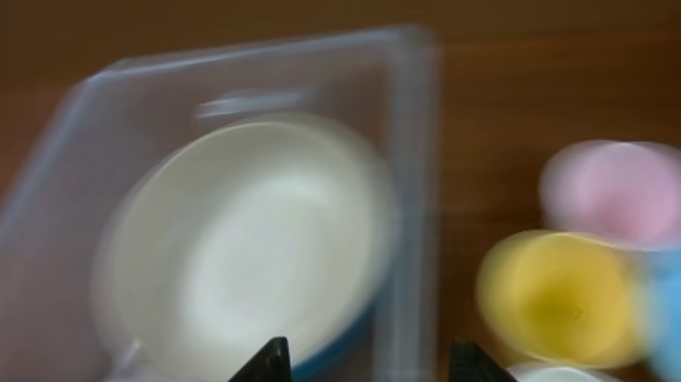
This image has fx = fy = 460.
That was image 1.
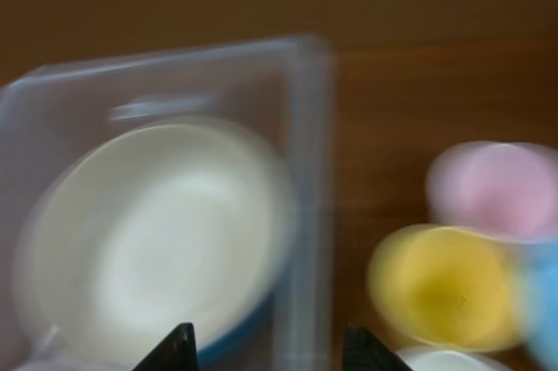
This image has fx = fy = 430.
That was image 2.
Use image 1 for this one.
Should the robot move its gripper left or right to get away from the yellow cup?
left
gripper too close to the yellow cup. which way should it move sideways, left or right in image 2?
left
